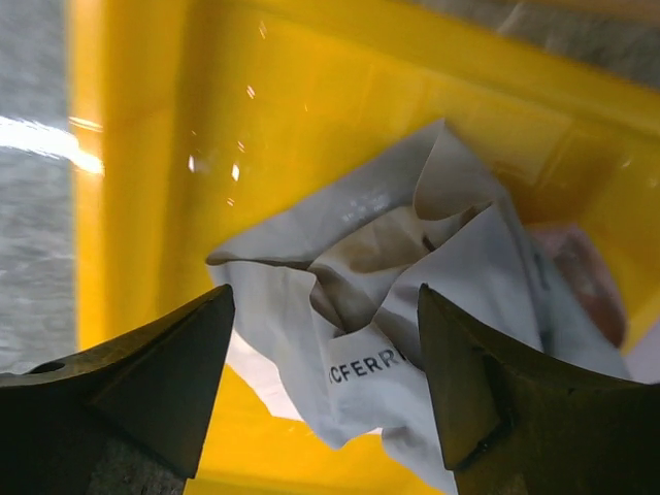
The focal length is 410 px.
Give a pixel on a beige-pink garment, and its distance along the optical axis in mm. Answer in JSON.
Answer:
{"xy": [593, 278], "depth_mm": 189}

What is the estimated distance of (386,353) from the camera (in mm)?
169

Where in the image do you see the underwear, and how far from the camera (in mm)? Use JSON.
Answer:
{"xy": [464, 248], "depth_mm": 169}

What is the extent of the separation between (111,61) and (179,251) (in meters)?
0.12

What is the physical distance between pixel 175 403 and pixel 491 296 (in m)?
0.13

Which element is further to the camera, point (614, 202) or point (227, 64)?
point (614, 202)

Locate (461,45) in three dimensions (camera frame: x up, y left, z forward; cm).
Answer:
(7.3, -4.5, 14.7)

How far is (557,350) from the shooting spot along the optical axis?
179 mm

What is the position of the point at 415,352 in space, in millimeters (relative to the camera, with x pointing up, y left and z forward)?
(-46, -33, 175)

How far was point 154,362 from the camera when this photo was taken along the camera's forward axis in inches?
3.44

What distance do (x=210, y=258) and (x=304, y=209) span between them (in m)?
0.06

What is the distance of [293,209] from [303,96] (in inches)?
2.26

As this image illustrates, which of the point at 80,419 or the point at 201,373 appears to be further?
the point at 201,373

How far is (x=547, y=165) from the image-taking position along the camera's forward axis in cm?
20.6

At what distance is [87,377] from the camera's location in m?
0.07

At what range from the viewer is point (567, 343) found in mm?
178

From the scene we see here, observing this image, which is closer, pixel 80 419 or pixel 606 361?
pixel 80 419

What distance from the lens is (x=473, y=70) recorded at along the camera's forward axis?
16.1 cm

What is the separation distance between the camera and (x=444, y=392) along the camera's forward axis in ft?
0.36
